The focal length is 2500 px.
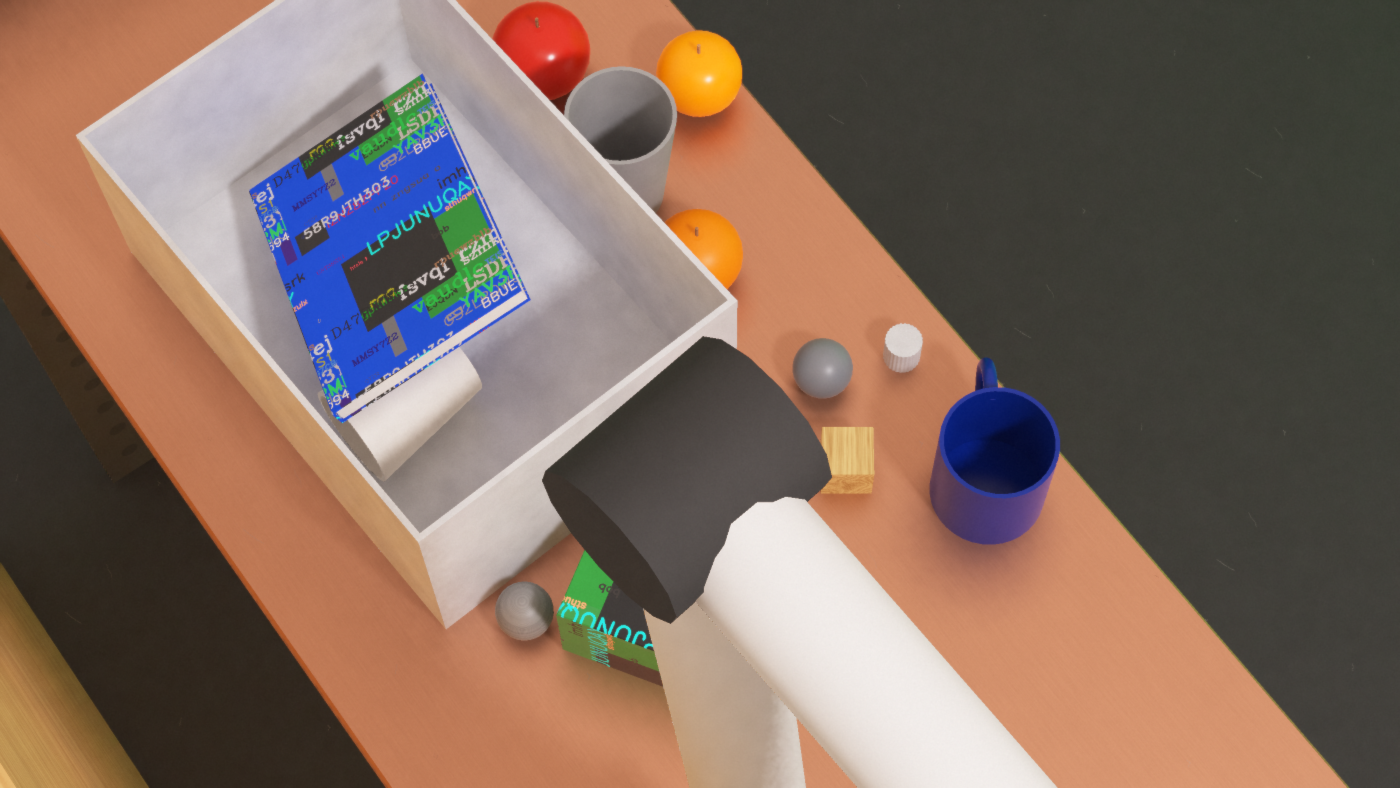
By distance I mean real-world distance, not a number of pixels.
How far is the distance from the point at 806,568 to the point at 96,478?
6.367 feet

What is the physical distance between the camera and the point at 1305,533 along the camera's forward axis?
8.858 ft

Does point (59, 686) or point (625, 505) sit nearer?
point (625, 505)

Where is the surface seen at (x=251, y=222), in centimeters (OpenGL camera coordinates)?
(-33.0, 12.6, -183.7)

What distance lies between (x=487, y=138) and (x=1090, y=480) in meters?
1.086

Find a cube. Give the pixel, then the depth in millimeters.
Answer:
(849,459), 1722 millimeters

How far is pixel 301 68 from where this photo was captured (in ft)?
5.896

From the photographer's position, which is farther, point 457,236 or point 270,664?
point 270,664

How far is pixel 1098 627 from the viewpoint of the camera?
1.709 metres

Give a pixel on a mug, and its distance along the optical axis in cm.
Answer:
(993,460), 175.5 cm

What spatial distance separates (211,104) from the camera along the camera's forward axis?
175.2 cm

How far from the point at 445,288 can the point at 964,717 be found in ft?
2.699

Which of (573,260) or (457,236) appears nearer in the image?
(457,236)

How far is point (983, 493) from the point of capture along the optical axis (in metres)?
1.655

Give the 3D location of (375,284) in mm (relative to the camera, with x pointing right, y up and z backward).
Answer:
(-222, 75, -1714)

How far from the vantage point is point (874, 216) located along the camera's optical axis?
2.861 meters

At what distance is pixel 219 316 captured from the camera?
1.656 meters

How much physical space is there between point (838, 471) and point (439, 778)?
341mm

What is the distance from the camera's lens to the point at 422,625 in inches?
67.46
